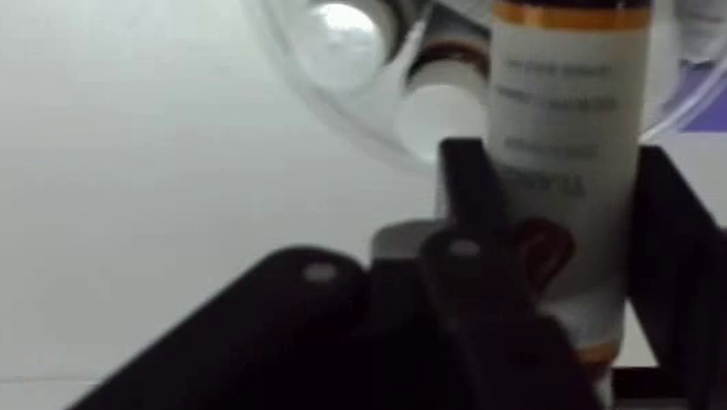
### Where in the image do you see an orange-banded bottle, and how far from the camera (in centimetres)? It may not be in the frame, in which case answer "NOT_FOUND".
569,98, 14.9cm

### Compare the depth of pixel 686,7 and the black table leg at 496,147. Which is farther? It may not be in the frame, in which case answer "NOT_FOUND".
NOT_FOUND

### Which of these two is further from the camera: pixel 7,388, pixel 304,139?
pixel 7,388

